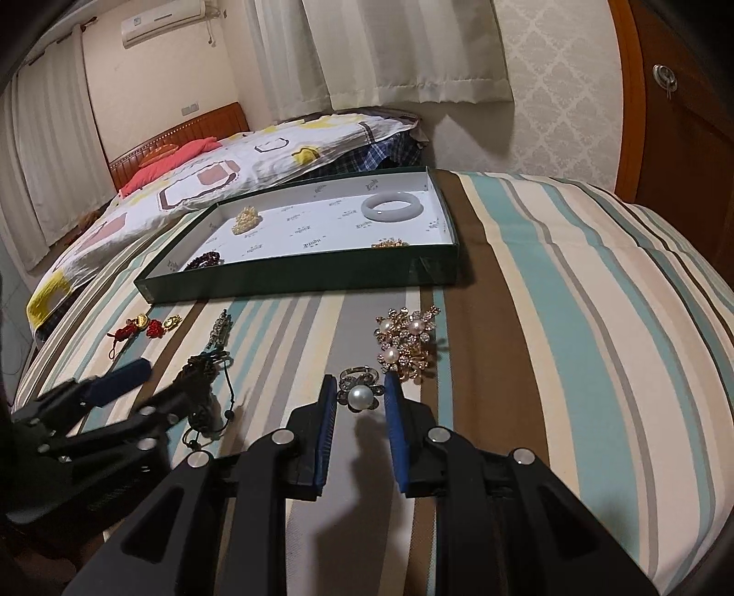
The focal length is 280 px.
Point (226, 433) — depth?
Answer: 14.1cm
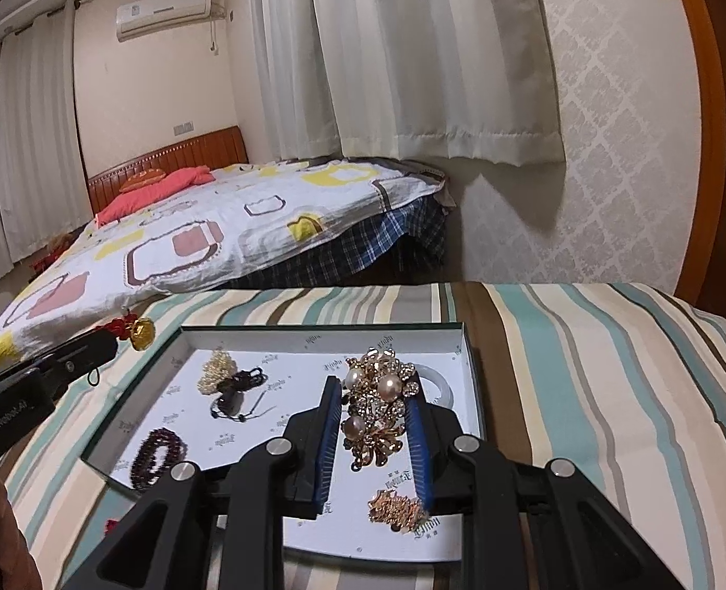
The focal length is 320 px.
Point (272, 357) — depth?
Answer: 32.7cm
